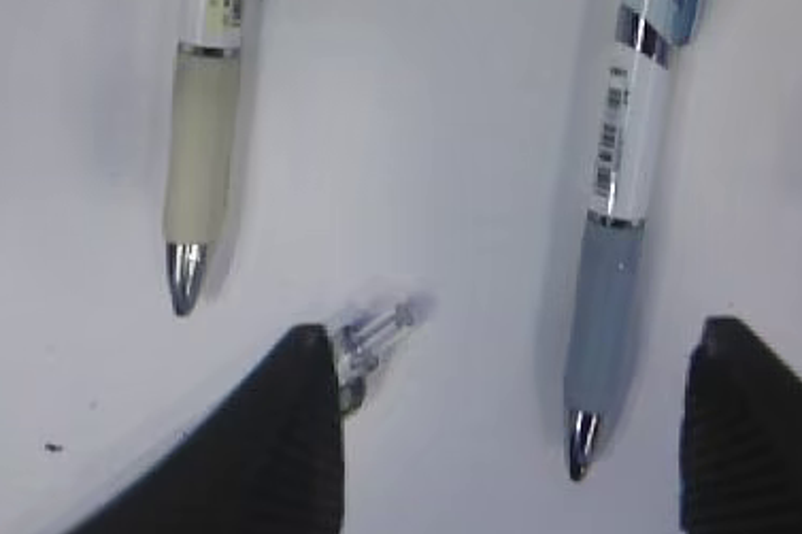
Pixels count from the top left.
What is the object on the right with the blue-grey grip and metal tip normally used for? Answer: Writing or drawing
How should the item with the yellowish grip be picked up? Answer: Gently, by the middle of its barrel
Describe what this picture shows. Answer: Two pens with metal tips, one with a yellowish grip and one with a blue-grey grip, lie on a pale surface with a small clear object between them and two black gripper fingers at the bottom.
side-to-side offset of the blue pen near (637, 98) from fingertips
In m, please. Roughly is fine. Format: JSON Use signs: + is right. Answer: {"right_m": 0.03}
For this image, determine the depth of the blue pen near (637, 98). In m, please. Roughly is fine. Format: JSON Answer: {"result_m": 0.20}
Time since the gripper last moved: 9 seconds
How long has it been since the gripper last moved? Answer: It has been 9 seconds since the gripper last moved.
